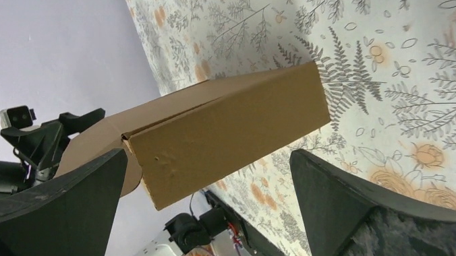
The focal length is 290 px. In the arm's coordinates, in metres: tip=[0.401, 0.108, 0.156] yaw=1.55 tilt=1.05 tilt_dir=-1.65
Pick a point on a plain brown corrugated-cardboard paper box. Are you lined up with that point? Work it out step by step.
Plain brown corrugated-cardboard paper box: pixel (208, 129)
Where the gripper would land, going straight down: (398, 61)
Gap right in the image ≈ -0.053 m
Gap up in the image ≈ -0.054 m
Image right, in the arm's axes = (cos(yaw), sin(yaw)) = (cos(1.55), sin(1.55)) = (0.021, 1.000)
Image up, in the arm's axes = (-sin(yaw), cos(yaw)) = (-1.000, 0.021)
Move = gap right * image right + gap up * image up = -0.053 * (0.021, 1.000) + (-0.054) * (-1.000, 0.021) = (0.053, -0.054) m
Target = tip + move = (0.401, 0.108) + (0.053, -0.054) = (0.454, 0.054) m
Length of the move = sqrt(0.053^2 + (-0.054)^2) = 0.076 m
Lined up (within 0.02 m)? 0.076 >= 0.02, so no
